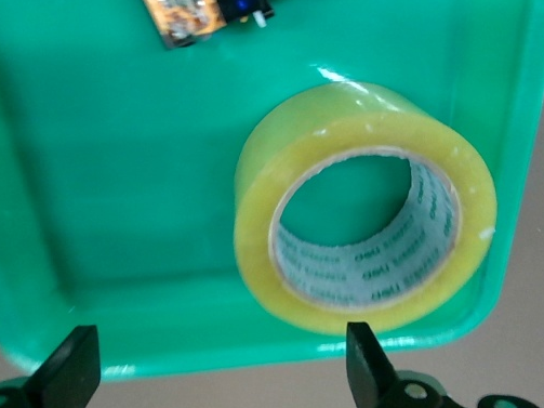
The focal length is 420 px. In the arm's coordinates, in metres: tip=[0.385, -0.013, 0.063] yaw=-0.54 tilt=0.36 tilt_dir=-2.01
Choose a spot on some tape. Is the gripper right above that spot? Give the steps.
Tape: at (264, 195)
Going straight down, the gripper lands at: (226, 233)
Error right in the picture ≈ 0.017 m
Error up in the picture ≈ 0.047 m
Picture right, in the arm's axes = (cos(yaw), sin(yaw)) = (cos(-0.54), sin(-0.54)) = (0.858, -0.514)
Picture up, in the arm's axes = (-sin(yaw), cos(yaw)) = (0.514, 0.858)
Move = error right × picture right + error up × picture up = 0.017 × (0.858, -0.514) + 0.047 × (0.514, 0.858) = (0.039, 0.032) m
New position = tip + move = (0.385, -0.013) + (0.039, 0.032) = (0.424, 0.019) m
Distance to move = √(0.039² + 0.032²) = 0.050 m
Lined up (within 0.02 m)? 0.050 ≥ 0.02, so no
